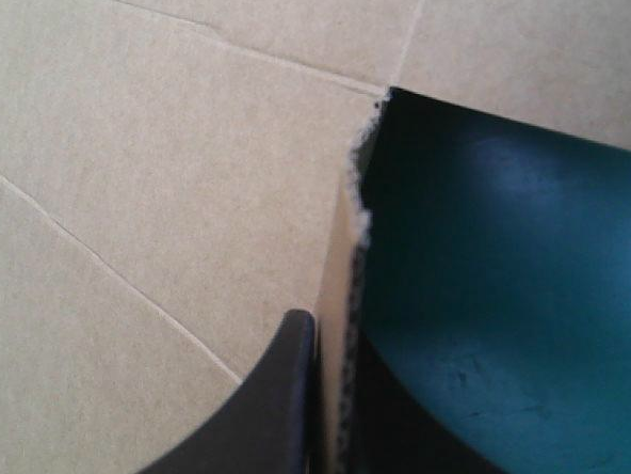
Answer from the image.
the spot at pixel (67,365) observed depth: 0.26 meters
direct distance the spot at pixel (67,365)–the spot at pixel (41,147): 0.11 meters
the spot at pixel (628,79) range from camera: 0.15 meters
shallower of the spot at pixel (416,26) and the spot at pixel (41,147): The spot at pixel (416,26)
the spot at pixel (454,462) observed depth: 0.07 meters
viewer distance to the spot at pixel (598,277): 0.16 meters
